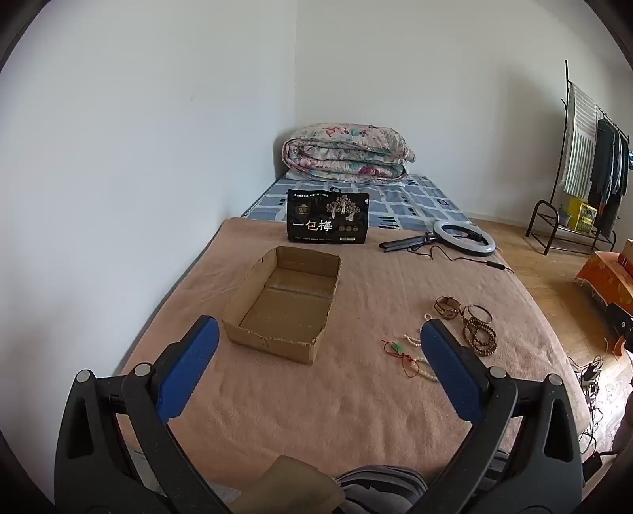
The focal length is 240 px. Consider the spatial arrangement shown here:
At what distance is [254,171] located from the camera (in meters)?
1.014

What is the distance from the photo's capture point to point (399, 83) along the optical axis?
1.370m

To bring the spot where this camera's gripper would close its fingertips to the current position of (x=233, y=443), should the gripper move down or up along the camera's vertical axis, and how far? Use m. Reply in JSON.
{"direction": "down", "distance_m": 0.235}

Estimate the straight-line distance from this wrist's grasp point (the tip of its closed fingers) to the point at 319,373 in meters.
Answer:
0.283

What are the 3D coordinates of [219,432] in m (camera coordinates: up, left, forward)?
(-0.262, 0.140, 0.254)

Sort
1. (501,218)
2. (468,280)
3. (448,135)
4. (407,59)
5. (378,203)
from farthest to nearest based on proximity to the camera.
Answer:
(501,218) → (448,135) → (407,59) → (378,203) → (468,280)

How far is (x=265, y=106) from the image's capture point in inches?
39.46

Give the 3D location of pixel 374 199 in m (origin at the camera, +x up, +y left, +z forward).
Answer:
(0.235, -0.264, 1.109)

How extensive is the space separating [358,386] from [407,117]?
68.79 inches

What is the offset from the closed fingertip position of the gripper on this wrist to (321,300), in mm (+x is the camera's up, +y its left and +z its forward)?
(-72, -9, 372)

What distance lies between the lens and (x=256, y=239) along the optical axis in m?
0.723

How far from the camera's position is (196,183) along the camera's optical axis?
23.34 inches

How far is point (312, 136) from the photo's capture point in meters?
1.193

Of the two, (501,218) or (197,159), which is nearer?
(197,159)

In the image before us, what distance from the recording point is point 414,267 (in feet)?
2.040

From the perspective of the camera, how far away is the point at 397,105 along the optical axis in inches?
57.41

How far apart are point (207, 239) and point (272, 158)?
2.412 ft

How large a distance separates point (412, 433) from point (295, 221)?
0.584 metres

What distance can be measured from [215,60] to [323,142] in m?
0.769

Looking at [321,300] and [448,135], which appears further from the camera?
[448,135]

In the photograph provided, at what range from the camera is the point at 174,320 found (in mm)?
423

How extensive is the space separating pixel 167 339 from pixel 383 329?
1.385 feet

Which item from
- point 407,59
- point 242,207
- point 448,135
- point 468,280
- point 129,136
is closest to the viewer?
point 129,136

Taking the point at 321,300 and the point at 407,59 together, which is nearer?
the point at 321,300

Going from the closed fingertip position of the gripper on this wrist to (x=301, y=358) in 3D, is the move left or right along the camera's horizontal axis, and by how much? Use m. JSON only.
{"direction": "left", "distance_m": 0.026}

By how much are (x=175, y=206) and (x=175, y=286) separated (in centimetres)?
19.7

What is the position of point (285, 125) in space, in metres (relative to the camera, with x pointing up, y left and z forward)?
(0.777, 0.202, 1.382)
